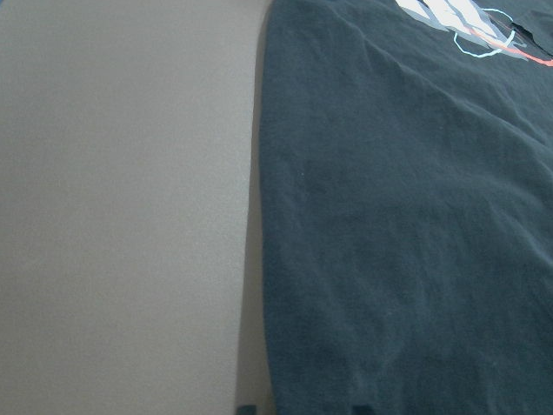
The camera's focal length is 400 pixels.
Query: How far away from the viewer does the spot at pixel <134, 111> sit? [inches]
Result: 9.0in.
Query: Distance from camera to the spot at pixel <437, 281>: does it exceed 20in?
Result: No.
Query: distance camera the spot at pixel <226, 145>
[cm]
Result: 23.7cm.
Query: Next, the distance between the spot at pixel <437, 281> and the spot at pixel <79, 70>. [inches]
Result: 9.3in.
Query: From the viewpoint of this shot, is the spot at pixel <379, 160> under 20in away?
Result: Yes.
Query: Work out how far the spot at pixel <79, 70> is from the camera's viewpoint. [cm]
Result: 23.1cm.
